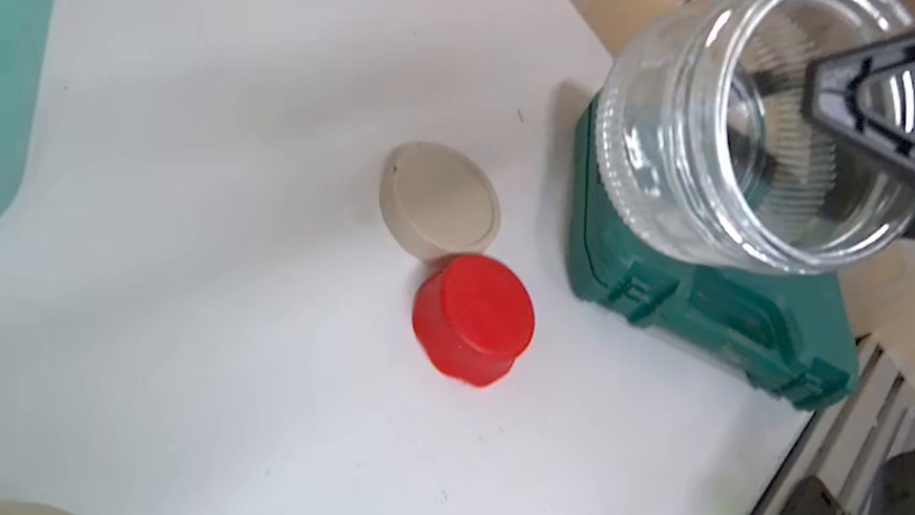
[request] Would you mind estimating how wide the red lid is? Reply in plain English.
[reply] Just about 70 millimetres.
